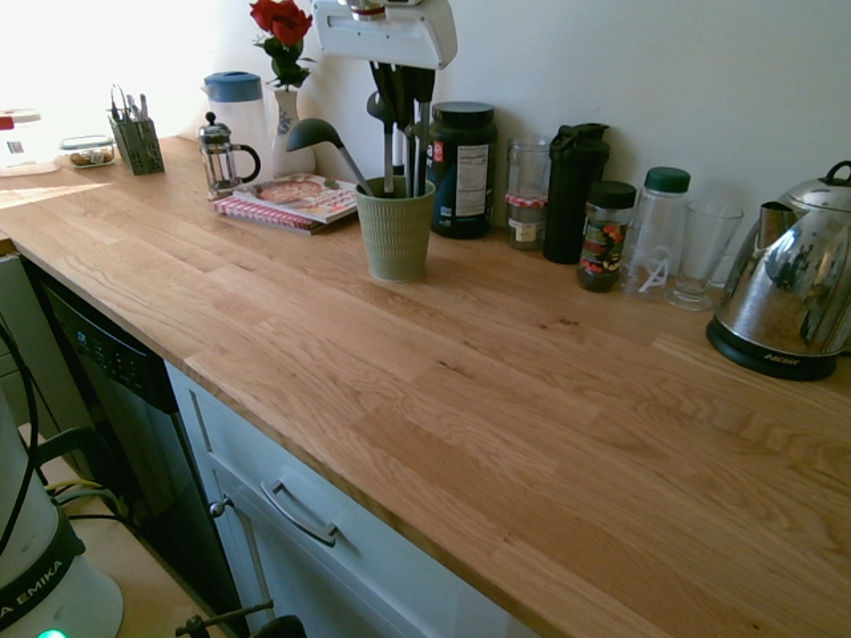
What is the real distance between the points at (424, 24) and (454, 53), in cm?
5.5
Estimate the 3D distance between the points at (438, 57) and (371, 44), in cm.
10.0
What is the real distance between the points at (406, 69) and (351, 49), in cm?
7.6
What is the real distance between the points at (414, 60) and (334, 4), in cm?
12.2
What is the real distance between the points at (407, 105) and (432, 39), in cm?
13.5
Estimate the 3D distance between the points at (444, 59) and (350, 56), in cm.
14.9
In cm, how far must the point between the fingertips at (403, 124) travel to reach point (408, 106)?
2.9
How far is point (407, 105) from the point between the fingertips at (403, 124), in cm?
3.2
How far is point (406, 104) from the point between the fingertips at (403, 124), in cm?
3.6
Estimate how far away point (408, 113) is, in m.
0.749
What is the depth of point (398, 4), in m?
0.589
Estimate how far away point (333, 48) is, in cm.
70.6
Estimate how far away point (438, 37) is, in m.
0.607
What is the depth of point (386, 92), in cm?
72.2
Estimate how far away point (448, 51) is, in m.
0.628
